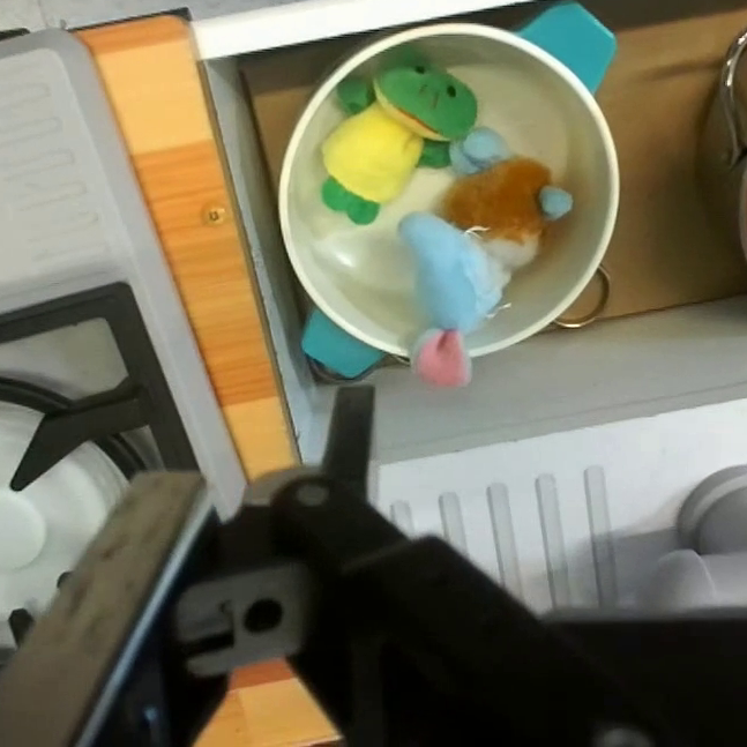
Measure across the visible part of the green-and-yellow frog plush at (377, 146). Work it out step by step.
Actual size: about 6.9 cm
Edges: (335, 210), (432, 65)
Size in the image = sqrt((432 - 335)^2 + (210 - 65)^2) = 174 px
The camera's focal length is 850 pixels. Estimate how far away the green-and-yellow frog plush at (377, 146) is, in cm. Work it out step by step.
Distance from the camera = focal length * actual size / size in the image = 850 * 6.9 / 174 = 33.7 cm
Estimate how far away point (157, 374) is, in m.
0.271
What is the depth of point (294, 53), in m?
0.339
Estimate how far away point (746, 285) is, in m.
0.399
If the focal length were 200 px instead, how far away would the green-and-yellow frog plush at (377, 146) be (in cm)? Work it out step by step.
Distance from the camera = focal length * actual size / size in the image = 200 * 6.9 / 174 = 7.9 cm
